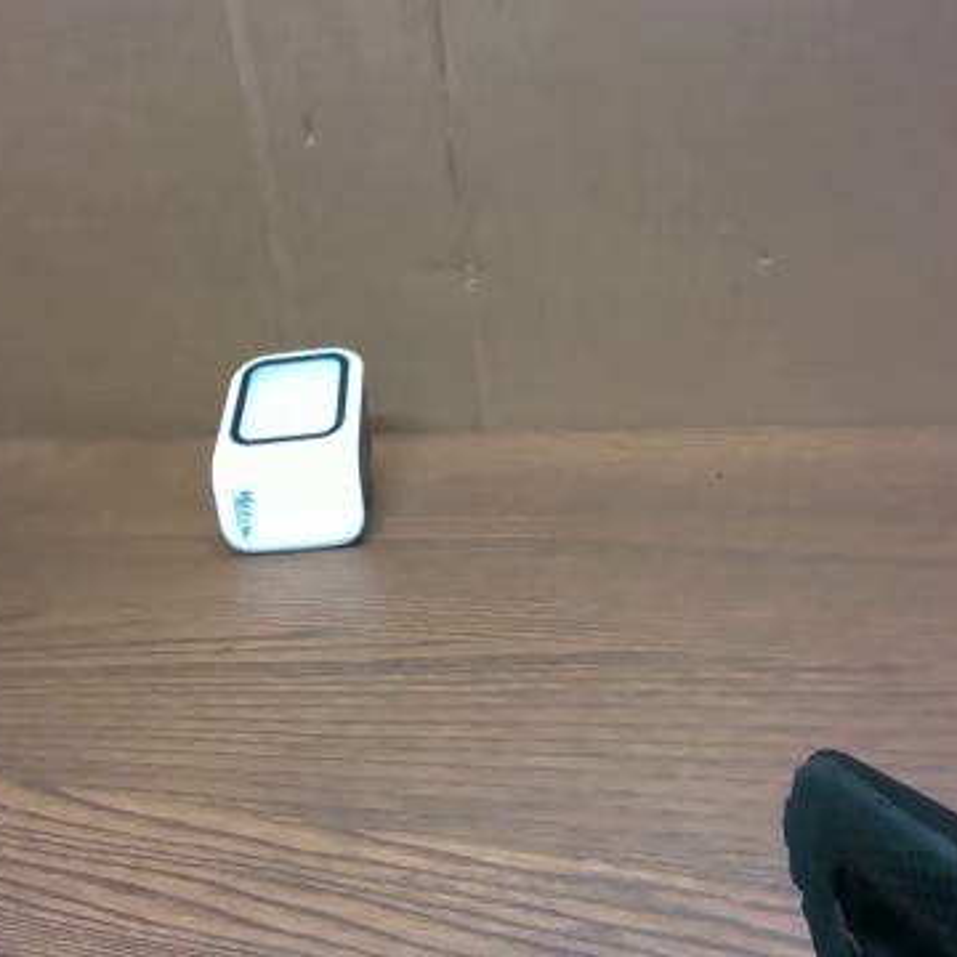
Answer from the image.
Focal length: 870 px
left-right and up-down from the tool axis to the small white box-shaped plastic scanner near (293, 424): Left 55 millimetres, then down 120 millimetres.
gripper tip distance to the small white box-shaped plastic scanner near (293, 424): 442 millimetres.
